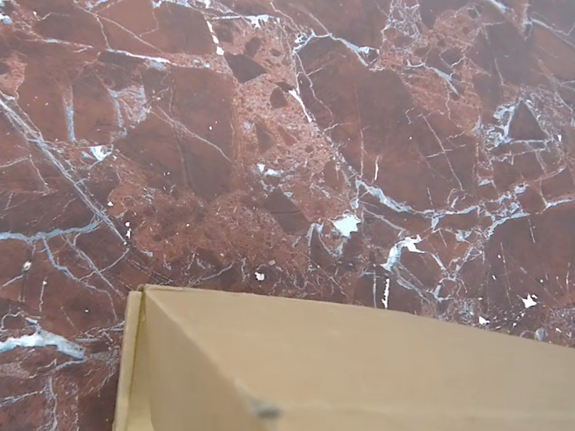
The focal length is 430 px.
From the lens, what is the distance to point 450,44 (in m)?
0.44

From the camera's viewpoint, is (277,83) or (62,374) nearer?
(62,374)

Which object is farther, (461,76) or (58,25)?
(461,76)

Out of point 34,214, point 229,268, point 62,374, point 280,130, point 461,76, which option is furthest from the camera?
point 461,76

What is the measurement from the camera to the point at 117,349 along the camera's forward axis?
0.22 meters

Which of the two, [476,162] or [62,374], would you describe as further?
[476,162]

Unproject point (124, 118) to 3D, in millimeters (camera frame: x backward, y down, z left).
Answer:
(-269, -58, 106)

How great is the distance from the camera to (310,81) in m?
0.35

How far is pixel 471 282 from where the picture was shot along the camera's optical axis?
34.7cm

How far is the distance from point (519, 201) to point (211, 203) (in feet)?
0.87

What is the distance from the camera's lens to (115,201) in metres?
0.25

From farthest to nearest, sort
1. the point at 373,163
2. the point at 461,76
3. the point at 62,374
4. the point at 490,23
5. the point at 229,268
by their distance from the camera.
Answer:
the point at 490,23 > the point at 461,76 > the point at 373,163 > the point at 229,268 > the point at 62,374

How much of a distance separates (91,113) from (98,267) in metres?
0.10

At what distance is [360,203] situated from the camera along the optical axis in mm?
329

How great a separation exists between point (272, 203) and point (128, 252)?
0.10 meters

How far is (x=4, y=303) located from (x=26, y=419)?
0.06 metres

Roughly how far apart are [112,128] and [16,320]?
125 millimetres

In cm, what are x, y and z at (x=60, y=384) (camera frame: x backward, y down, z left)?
(-19.7, 8.2, 11.7)

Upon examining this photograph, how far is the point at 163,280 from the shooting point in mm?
243

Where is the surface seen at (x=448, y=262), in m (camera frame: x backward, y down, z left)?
(-0.345, 0.034, -0.113)

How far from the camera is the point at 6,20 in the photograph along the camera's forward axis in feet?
0.84

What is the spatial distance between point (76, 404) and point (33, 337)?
0.133 feet

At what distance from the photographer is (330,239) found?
12.03 inches
